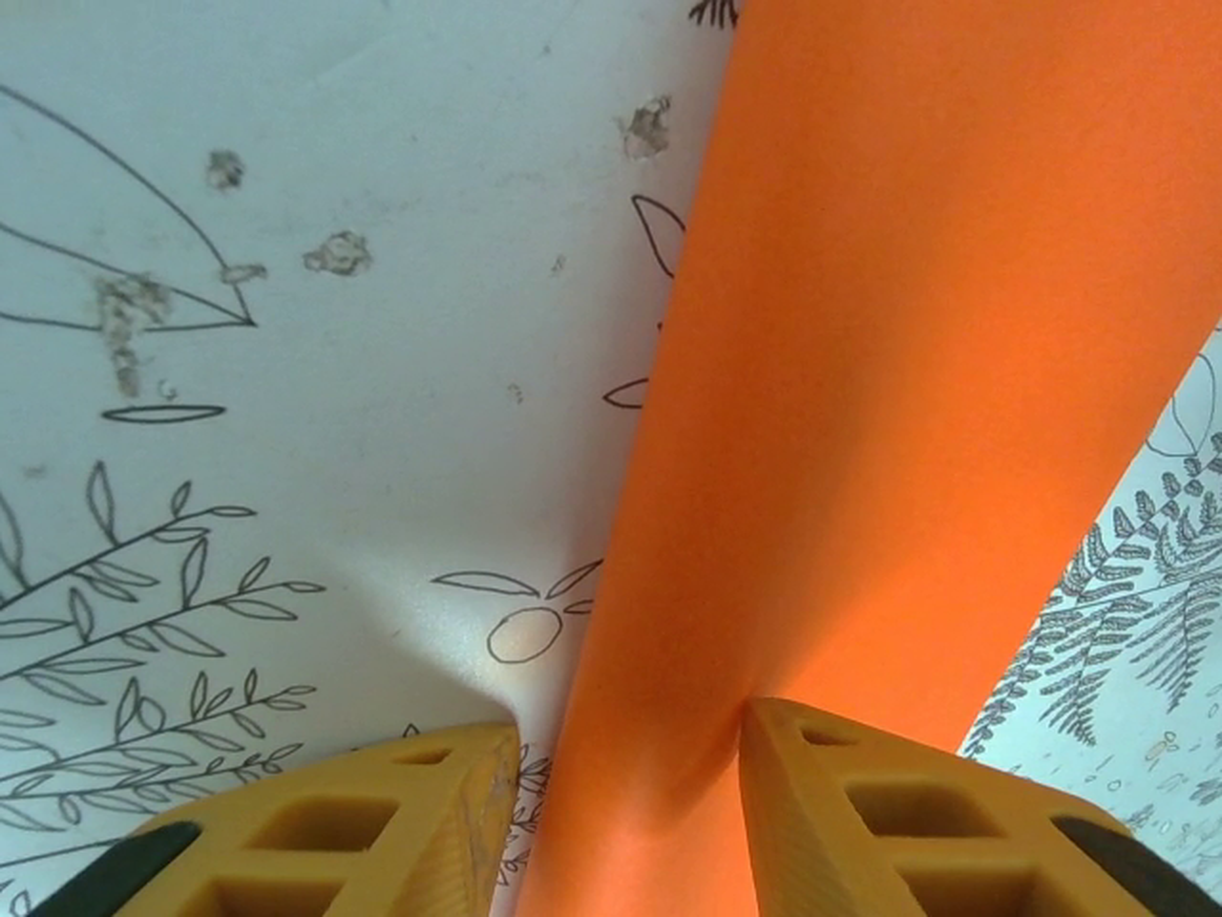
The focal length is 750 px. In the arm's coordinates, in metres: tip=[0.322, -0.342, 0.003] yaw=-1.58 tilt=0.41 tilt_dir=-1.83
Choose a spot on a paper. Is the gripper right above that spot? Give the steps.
Paper: at (917, 383)
Spot straight below the gripper: (618, 738)
Gap right in the picture ≈ 0.034 m
Gap up in the picture ≈ 0.043 m
Picture right, in the arm's axes = (cos(yaw), sin(yaw)) = (cos(-1.58), sin(-1.58)) = (-0.009, -1.000)
Picture up, in the arm's axes = (-sin(yaw), cos(yaw)) = (1.000, -0.009)
Move = gap right · picture right + gap up · picture up = 0.034 · (-0.009, -1.000) + 0.043 · (1.000, -0.009) = (0.043, -0.034) m
Goal = tip + move = (0.322, -0.342) + (0.043, -0.034) = (0.365, -0.376) m
Length of the move = √(0.043² + (-0.034)²) = 0.055 m
Lined up (within 0.02 m)? 0.055 ≥ 0.02, so no
